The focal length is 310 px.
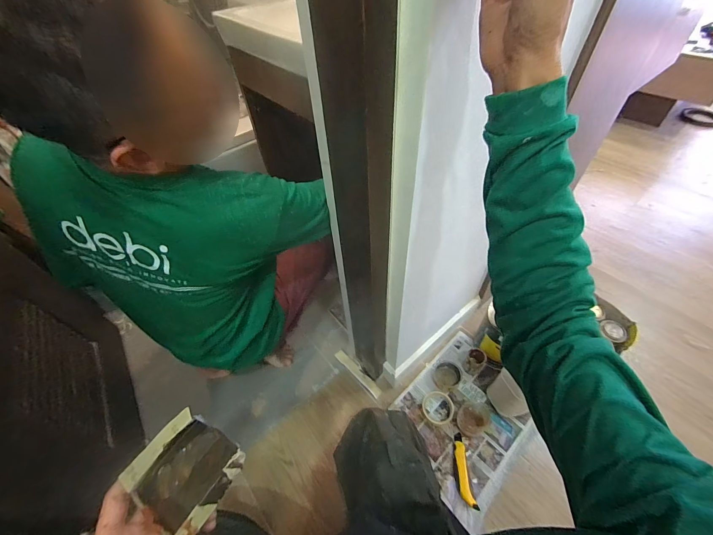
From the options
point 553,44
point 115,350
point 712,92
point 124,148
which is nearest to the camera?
point 553,44

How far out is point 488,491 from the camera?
797 mm

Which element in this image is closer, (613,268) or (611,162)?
(613,268)

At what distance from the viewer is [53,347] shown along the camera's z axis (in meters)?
0.78

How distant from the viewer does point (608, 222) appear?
146.4cm

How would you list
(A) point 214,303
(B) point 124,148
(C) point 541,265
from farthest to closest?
(A) point 214,303
(B) point 124,148
(C) point 541,265

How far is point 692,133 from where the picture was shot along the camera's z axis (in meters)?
1.84

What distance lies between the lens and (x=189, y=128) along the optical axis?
0.38 metres

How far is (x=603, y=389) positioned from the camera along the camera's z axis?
0.796ft

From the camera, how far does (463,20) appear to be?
0.30 m

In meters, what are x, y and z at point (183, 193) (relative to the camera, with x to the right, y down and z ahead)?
(-0.249, -0.108, 0.443)

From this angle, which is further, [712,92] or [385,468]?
[712,92]

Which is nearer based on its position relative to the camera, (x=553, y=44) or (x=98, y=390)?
(x=553, y=44)

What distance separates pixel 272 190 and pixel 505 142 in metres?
0.35

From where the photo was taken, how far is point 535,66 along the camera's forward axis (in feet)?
0.80

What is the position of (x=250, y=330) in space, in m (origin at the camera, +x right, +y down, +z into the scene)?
(-0.254, 0.152, 0.733)

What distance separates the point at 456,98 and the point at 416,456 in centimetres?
67.7

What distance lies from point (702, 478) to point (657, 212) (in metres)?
1.80

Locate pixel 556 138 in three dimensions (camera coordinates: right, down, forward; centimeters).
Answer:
(17.1, -11.0, 26.2)

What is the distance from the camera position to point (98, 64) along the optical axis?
0.26 m

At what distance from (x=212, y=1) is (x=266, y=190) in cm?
185.7

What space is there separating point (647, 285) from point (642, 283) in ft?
0.06

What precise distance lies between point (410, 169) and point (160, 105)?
301mm
